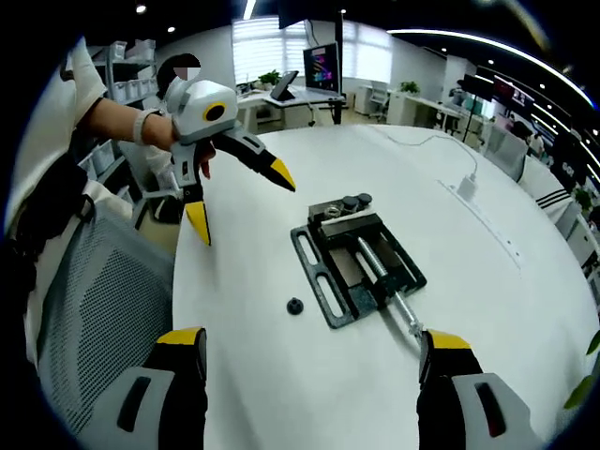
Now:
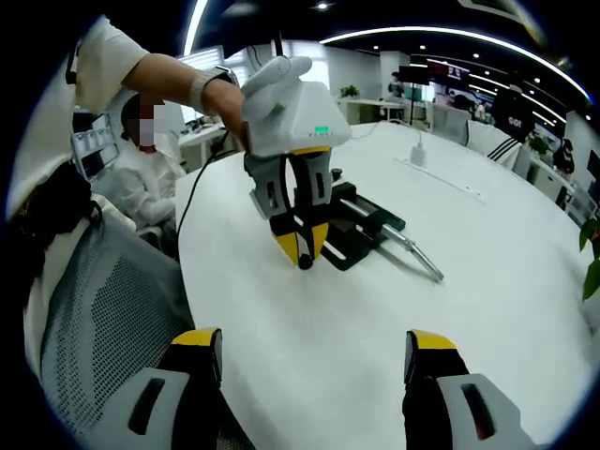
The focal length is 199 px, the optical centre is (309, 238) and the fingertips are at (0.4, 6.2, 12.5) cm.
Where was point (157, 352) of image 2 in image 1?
[142, 351]
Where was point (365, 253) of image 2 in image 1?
[365, 314]
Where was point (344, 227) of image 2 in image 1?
[350, 279]
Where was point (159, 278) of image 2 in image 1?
[153, 274]
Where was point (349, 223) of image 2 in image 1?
[357, 274]
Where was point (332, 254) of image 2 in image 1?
[327, 305]
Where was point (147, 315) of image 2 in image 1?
[137, 313]
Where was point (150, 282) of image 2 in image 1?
[142, 278]
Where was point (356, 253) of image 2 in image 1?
[356, 312]
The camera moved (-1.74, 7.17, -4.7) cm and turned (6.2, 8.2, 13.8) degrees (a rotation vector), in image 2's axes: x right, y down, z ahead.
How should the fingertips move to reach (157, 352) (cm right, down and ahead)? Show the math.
Match in image 1: (142, 351)
Lens distortion: too large to triangulate
Depth by eye ~ 14.1 cm
Right of the camera ~ -16.6 cm
Down from the camera ~ 12.4 cm
Offset = (right, down, depth) - fingertips = (-16.6, 12.4, 14.1) - (0.4, 6.2, 12.5) = (-17.0, 6.2, 1.6) cm
Between the fingers? no
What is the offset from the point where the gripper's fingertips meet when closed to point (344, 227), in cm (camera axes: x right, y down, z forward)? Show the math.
Match in image 1: (350, 279)
Lens distortion: small
Without the rotation = (350, 279) rotated by (-6.2, -8.2, -13.8) degrees = (333, 293)
Disparity in y = 293 - 227 = 66 px
Pixels from centre = 293 - 238 = 55 px
Depth = (focal length * move down - pixels from centre * move ahead) / disparity = (199 * 7.17 - 55 * (-4.7)) / 66 = (1426.83 - (-258.5)) / 66 = 1685.33 / 66 = 25.5 cm
Right of the camera = (x - centre x) * depth / focal length = (344 - 309) * 25.5 / 199 = 4.5 cm
Down from the camera = (y - centre y) * depth / focal length = (227 - 238) * 25.5 / 199 = -1.4 cm
Offset = (right, down, depth) - fingertips = (4.5, -1.4, 25.5) - (0.4, 6.2, 12.5) = (4.1, -7.6, 13.0) cm
Between the fingers? no
